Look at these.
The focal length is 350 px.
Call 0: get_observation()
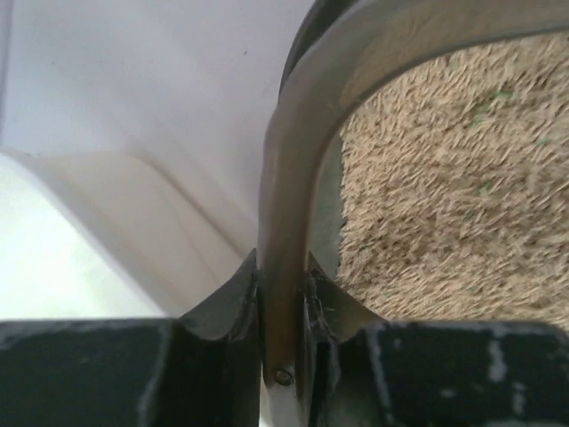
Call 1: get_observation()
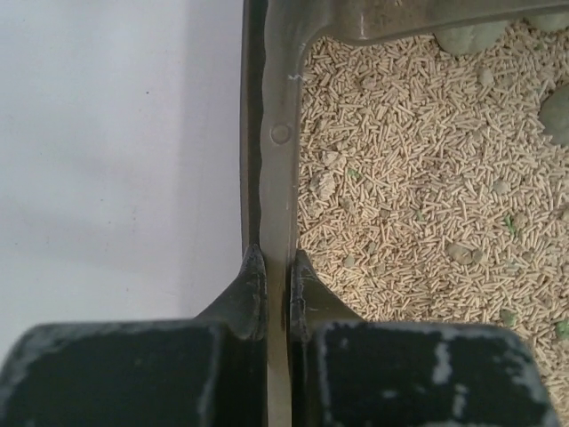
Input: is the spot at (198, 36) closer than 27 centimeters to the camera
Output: yes
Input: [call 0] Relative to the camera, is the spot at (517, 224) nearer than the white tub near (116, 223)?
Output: yes
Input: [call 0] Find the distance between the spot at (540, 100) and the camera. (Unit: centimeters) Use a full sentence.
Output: The spot at (540, 100) has a depth from the camera of 12.4 centimeters.
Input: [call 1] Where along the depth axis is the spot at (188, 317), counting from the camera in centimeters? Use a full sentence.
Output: From the lens, the spot at (188, 317) is about 23.2 centimeters away.
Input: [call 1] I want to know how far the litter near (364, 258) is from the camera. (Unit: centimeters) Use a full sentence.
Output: The litter near (364, 258) lies at roughly 20.5 centimeters from the camera.
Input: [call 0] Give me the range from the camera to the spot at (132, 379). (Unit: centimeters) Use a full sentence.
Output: The camera is separated from the spot at (132, 379) by 3.1 centimeters.
